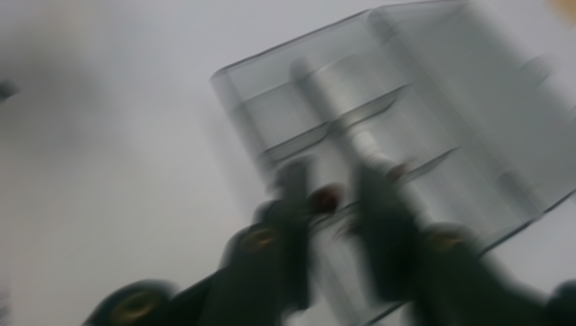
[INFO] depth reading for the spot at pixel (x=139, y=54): 11.5 in.
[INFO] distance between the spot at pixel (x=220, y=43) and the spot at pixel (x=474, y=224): 9.9 in.
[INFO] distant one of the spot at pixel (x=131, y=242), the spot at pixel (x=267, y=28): The spot at pixel (x=267, y=28).
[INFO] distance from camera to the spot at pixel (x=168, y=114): 10.5 in.
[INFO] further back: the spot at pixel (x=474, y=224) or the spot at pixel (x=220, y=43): The spot at pixel (x=220, y=43).
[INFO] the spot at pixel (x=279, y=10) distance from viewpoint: 12.2 in.
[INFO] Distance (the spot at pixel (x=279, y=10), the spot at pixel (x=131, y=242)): 9.3 in.
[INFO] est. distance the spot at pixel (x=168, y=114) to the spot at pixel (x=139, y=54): 2.8 in.
